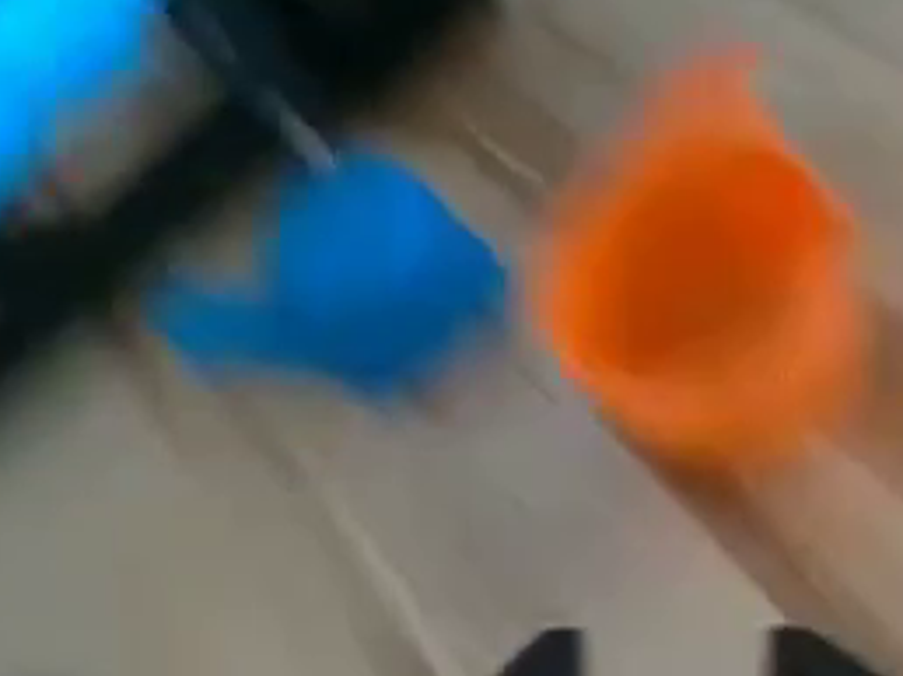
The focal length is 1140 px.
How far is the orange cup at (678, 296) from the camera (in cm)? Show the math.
Actual size: about 8.4 cm
Edge pixels: (566, 365), (835, 201)
Apparent size = sqrt((835 - 566)^2 + (365 - 201)^2) = 315 px
Depth = focal length * actual size / apparent size = 1140 * 8.4 / 315 = 30.4 cm
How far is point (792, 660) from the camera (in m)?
0.097
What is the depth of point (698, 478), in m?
0.331
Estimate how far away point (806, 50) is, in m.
0.395
